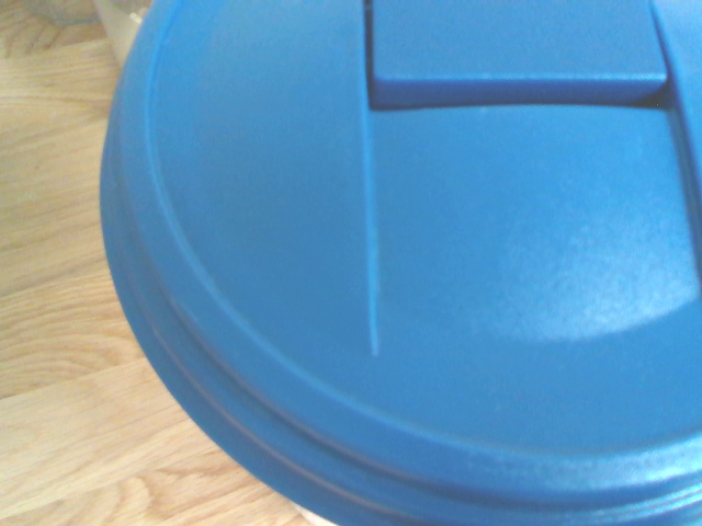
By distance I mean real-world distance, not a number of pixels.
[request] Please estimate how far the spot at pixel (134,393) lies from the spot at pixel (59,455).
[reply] About 0.037 m, straight-line.
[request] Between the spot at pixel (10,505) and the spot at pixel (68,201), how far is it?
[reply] Somewhere around 0.143 m.
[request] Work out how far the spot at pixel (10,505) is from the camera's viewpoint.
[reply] 0.268 m or so.
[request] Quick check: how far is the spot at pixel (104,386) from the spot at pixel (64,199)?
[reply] About 0.100 m, straight-line.
